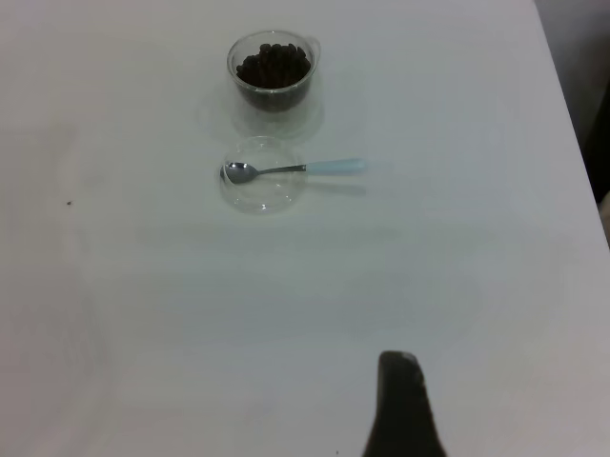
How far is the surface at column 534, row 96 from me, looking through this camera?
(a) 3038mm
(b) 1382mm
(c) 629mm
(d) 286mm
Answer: c
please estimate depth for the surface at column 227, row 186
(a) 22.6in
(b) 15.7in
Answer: a
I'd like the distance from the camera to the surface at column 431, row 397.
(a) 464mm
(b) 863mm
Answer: a
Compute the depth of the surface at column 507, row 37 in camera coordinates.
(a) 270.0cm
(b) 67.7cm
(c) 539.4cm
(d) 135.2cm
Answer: b
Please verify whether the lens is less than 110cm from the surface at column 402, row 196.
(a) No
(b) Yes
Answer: b
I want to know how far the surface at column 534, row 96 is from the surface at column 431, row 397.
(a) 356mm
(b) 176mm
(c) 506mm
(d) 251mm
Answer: a
